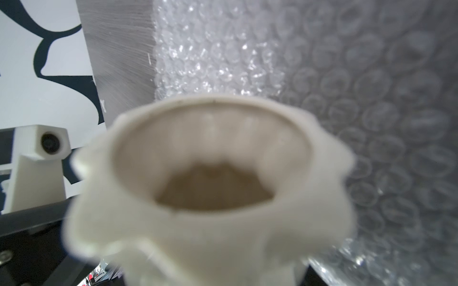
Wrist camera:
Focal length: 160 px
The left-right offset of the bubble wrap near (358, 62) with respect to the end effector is 0.045 meters right.
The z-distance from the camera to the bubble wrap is 0.053 meters.
